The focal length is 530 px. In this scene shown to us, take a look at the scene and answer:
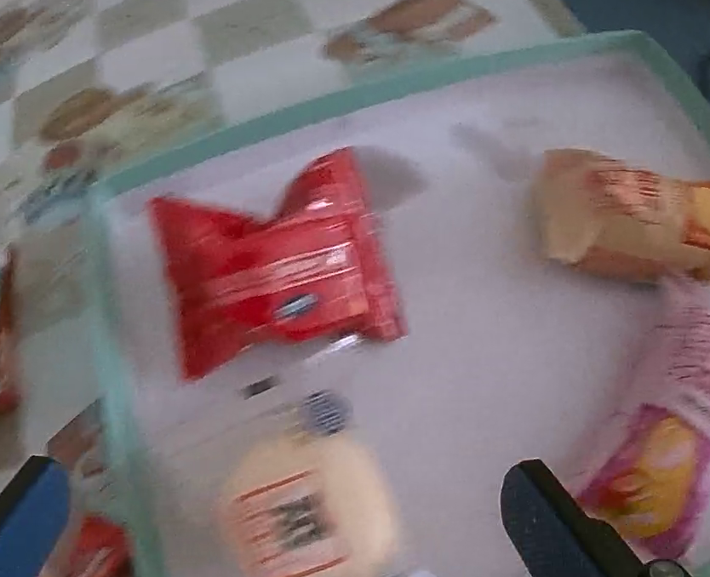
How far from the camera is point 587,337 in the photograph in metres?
0.198

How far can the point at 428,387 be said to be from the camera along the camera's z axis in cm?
19.4

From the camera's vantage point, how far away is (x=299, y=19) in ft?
0.937

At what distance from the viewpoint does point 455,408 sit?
190mm

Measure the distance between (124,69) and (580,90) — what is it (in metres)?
0.265

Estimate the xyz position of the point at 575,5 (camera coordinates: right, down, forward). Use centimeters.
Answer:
(14.8, -18.2, 28.4)

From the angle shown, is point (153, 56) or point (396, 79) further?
point (153, 56)

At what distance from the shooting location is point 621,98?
9.72 inches

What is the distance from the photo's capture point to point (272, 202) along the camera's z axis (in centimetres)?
22.9

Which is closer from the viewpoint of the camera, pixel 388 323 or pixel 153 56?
pixel 388 323

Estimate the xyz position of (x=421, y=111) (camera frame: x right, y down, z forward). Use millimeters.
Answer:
(34, -85, 242)

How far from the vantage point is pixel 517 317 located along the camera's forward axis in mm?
203

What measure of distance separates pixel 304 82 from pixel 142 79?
0.330 ft

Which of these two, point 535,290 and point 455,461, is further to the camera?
point 535,290

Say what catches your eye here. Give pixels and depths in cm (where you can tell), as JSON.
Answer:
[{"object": "glass tray", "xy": [119, 339]}, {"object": "red packet", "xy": [272, 271], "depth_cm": 17.6}]

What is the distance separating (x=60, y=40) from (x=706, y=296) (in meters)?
0.416

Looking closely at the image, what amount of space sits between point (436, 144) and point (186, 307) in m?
0.136

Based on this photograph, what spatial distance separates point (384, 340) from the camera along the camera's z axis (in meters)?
0.198
